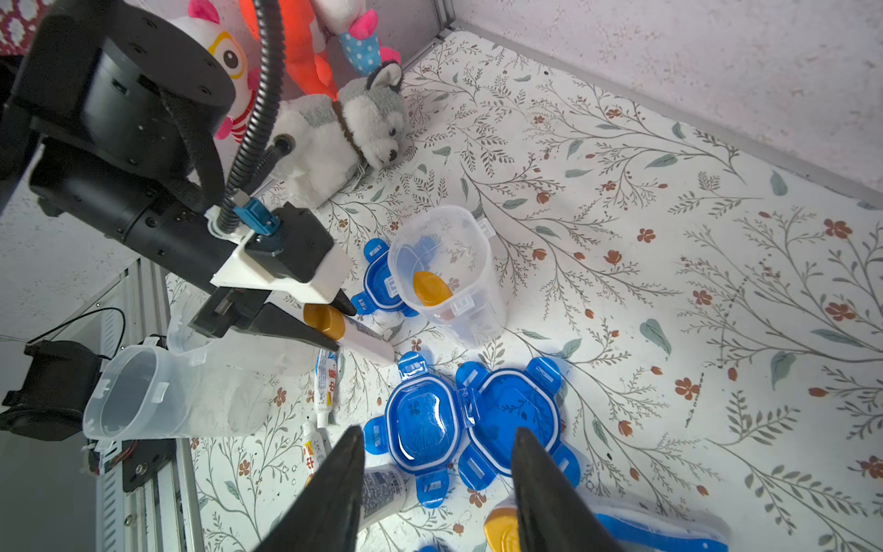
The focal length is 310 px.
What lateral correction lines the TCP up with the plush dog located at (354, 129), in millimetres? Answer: It comes to 125 millimetres to the left.
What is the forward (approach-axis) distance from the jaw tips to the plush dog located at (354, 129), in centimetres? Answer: 41.9 centimetres or so.
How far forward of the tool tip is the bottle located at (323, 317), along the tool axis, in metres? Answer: Approx. 0.143 metres.
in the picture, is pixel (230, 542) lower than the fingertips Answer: Yes.
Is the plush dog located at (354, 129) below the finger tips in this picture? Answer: No.
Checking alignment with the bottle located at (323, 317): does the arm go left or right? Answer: Left for the bottle located at (323, 317).
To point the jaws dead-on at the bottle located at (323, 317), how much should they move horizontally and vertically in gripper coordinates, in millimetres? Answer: Go 94 millimetres to the left and 54 millimetres down.
